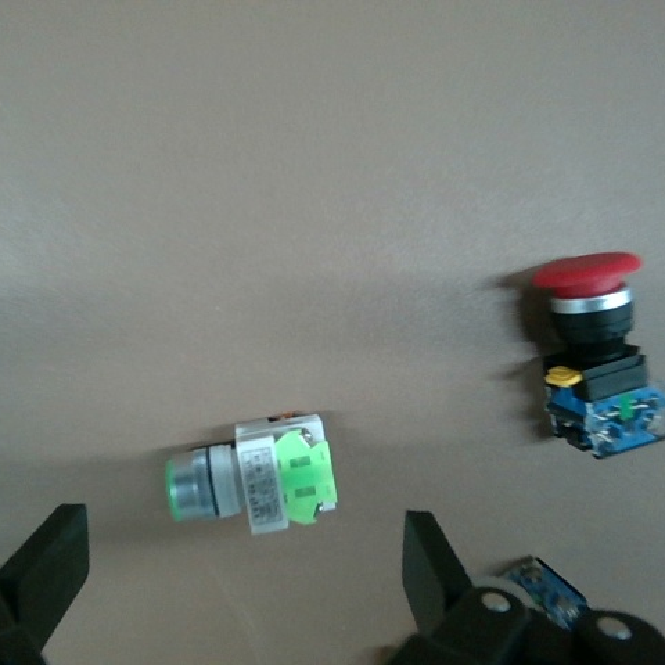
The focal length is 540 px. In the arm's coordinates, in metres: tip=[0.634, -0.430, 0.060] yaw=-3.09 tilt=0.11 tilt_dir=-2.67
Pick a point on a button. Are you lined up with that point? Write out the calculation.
Button: pixel (248, 478)
Spot straight below the gripper: (243, 503)
Error right in the picture ≈ 0.002 m
Error up in the picture ≈ 0.009 m
Picture right, in the arm's axes = (cos(yaw), sin(yaw)) = (cos(-3.09), sin(-3.09)) = (-0.999, -0.052)
Picture up, in the arm's axes = (-sin(yaw), cos(yaw)) = (0.052, -0.999)
Move = error right × picture right + error up × picture up = 0.002 × (-0.999, -0.052) + 0.009 × (0.052, -0.999) = (-0.002, -0.009) m
Target = tip + move = (0.634, -0.430) + (-0.002, -0.009) = (0.632, -0.439) m
Length of the move = √((-0.002)² + (-0.009)²) = 0.009 m
Lined up (within 0.02 m)? 0.009 < 0.02, so yes
